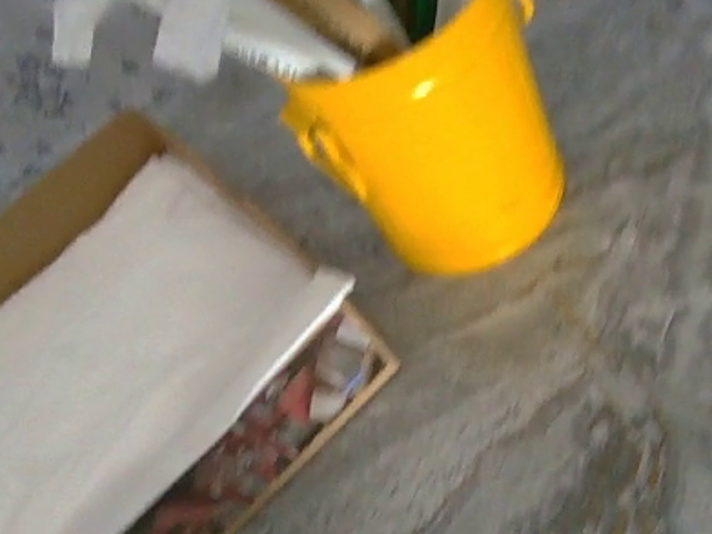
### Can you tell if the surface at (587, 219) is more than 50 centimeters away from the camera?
no

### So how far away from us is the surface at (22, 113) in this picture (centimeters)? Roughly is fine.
53

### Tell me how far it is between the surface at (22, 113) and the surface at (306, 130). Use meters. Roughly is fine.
0.35

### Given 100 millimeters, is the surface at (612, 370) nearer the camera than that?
no

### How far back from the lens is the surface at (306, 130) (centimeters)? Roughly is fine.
26

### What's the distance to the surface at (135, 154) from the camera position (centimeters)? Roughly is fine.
42

